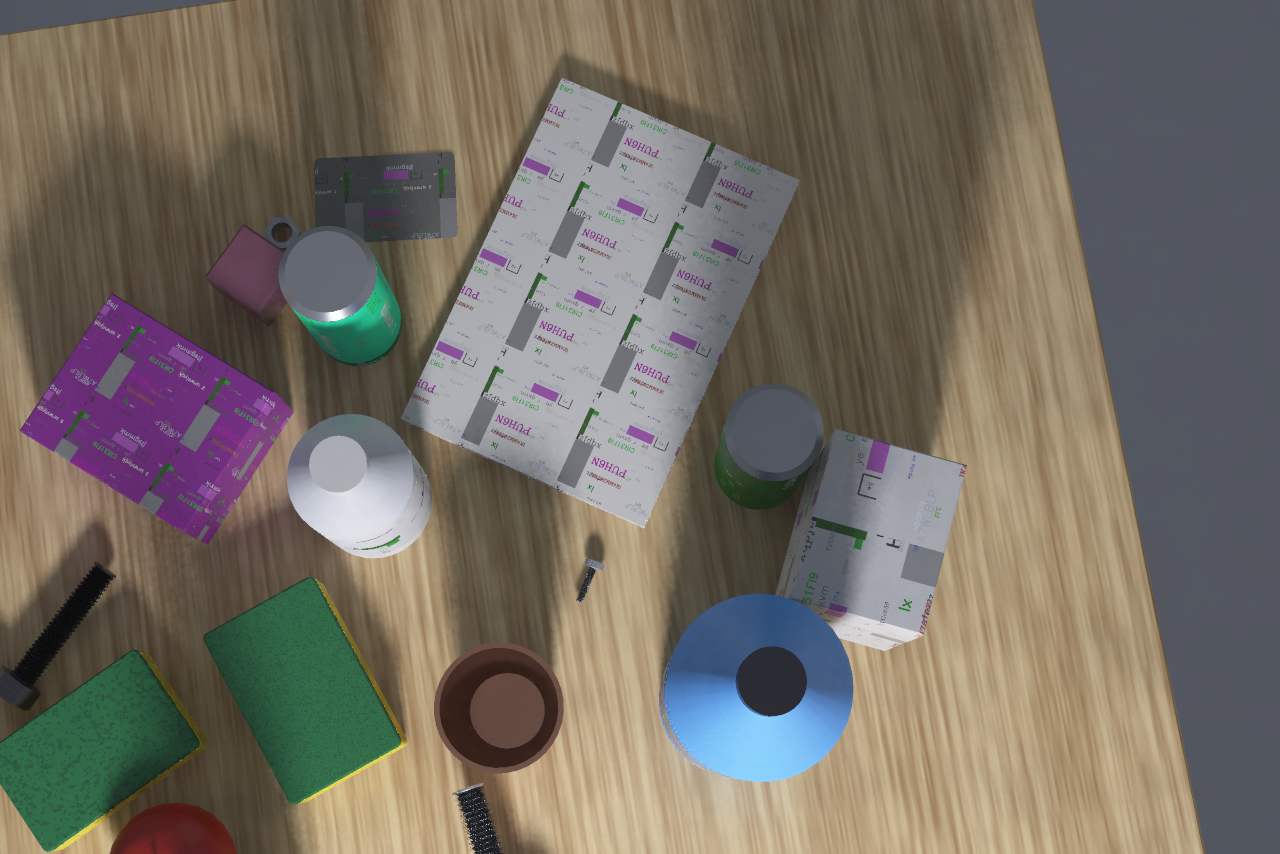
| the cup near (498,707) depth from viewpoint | 1.16 meters |
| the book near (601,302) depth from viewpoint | 1.19 meters |
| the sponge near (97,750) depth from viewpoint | 1.13 meters |
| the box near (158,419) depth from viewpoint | 1.12 meters |
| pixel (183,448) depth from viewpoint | 1.12 meters |
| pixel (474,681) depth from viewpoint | 1.14 meters |
